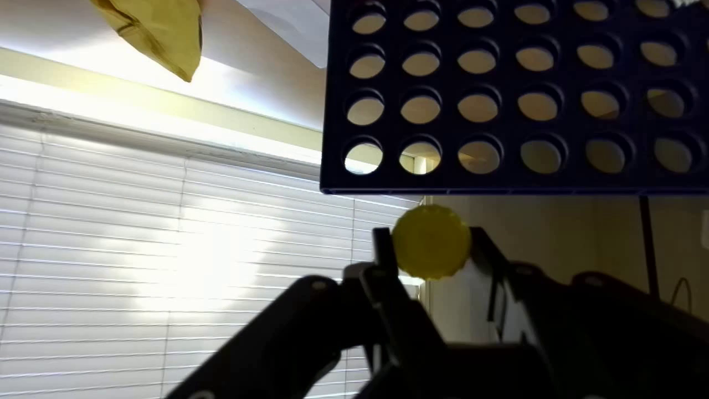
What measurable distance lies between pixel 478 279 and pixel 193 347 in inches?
23.38

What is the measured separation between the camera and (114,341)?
1.883 feet

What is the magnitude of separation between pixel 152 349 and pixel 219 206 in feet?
0.772

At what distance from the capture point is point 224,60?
1.859 feet

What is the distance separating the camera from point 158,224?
2.061 feet

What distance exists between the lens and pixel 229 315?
66.1cm

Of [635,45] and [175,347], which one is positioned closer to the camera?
[635,45]

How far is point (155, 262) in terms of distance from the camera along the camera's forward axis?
0.617 m

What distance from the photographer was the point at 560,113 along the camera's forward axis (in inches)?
9.14

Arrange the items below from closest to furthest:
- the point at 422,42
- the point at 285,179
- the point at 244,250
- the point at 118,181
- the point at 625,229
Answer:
the point at 422,42
the point at 118,181
the point at 244,250
the point at 285,179
the point at 625,229

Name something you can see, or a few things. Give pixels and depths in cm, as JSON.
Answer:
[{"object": "yellow bag", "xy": [165, 30], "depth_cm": 39.8}, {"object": "yellow chip", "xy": [431, 242], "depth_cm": 15.8}, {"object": "blue gameboard", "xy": [506, 82], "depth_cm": 24.0}]

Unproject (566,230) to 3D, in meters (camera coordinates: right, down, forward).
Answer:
(0.585, 0.080, 1.138)

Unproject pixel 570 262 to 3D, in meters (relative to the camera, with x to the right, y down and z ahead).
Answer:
(0.587, 0.168, 1.121)

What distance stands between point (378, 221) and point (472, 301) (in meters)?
0.296

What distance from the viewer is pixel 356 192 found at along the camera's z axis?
246 millimetres

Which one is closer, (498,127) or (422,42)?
(498,127)

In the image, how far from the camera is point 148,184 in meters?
0.631

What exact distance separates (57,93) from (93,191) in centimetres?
15.1
